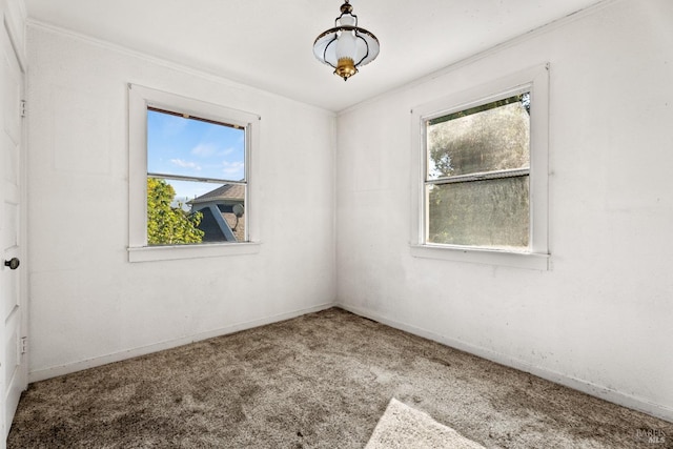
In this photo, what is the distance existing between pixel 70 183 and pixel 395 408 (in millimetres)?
2808

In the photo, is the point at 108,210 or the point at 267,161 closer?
the point at 108,210

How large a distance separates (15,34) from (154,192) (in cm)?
131

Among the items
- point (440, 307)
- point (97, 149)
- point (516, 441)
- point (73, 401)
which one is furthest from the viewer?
point (440, 307)

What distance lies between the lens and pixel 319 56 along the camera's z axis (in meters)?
2.00

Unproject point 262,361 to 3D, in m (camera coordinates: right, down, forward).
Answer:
(-0.61, 1.13, 2.68)

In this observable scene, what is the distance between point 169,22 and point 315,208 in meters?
2.33

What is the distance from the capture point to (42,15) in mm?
2238

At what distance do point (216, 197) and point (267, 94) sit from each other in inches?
50.2

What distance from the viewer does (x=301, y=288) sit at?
12.8 feet

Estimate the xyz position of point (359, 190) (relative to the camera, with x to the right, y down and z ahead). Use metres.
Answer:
(0.27, -0.40, 3.89)

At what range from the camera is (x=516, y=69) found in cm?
254

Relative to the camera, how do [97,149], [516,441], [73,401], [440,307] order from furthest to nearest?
[440,307]
[97,149]
[73,401]
[516,441]

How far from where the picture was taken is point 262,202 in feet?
11.7

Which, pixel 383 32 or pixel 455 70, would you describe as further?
pixel 455 70

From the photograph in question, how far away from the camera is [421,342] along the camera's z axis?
3078mm

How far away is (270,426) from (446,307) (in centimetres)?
187

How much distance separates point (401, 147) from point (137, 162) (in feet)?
8.11

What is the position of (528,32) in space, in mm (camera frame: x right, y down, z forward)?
(1442, -1446, 2443)

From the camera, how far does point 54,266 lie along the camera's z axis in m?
2.39

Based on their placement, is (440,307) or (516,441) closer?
(516,441)

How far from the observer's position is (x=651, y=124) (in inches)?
76.8

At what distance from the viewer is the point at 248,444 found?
1.71 metres
